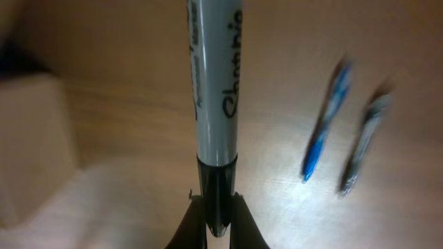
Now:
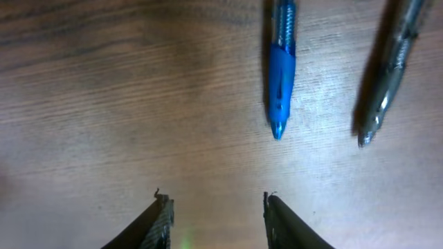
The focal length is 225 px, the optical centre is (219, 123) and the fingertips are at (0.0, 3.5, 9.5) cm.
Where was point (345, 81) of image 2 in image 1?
[335, 165]
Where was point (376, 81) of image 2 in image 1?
[349, 167]
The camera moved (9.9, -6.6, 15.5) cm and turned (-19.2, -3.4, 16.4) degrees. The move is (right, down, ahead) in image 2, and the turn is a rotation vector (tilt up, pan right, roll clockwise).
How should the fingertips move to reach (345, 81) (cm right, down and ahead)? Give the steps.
Match in image 1: (335, 165)
Lens distortion: small
Corrected for the turn = (335, 165) rotated by (19.2, 3.4, -16.4) degrees = (351, 51)
Parallax in y = 51 - 81 = -30 px
Pixels from centre = 51 - 123 = -72 px
Depth = (focal length * move down - pixels from centre * move ahead) / parallax = (225 * (-6.6) - (-72) * 15.5) / (-30) = (-1485 - (-1116)) / (-30) = -369 / (-30) = 12.3 cm
Right of the camera = (x - centre x) * depth / focal length = (345 - 219) * 12.3 / 225 = 6.9 cm
Down from the camera = (y - centre y) * depth / focal length = (81 - 123) * 12.3 / 225 = -2.3 cm
Offset = (right, down, depth) - fingertips = (6.9, -2.3, 12.3) - (0.0, 3.5, 9.5) = (6.9, -5.8, 2.8) cm
Between the fingers? no
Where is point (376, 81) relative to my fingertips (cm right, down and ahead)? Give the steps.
Match in image 1: (349, 167)
Lens distortion: small
Corrected for the turn = (349, 167) rotated by (19.2, 3.4, -16.4) degrees = (367, 49)
Parallax in y = 49 - 81 = -32 px
Pixels from centre = 49 - 123 = -74 px
Depth = (focal length * move down - pixels from centre * move ahead) / parallax = (225 * (-6.6) - (-74) * 15.5) / (-32) = (-1485 - (-1147)) / (-32) = -338 / (-32) = 10.6 cm
Right of the camera = (x - centre x) * depth / focal length = (376 - 219) * 10.6 / 225 = 7.4 cm
Down from the camera = (y - centre y) * depth / focal length = (81 - 123) * 10.6 / 225 = -2.0 cm
Offset = (right, down, depth) - fingertips = (7.4, -2.0, 10.6) - (0.0, 3.5, 9.5) = (7.4, -5.5, 1.1) cm
Between the fingers? no
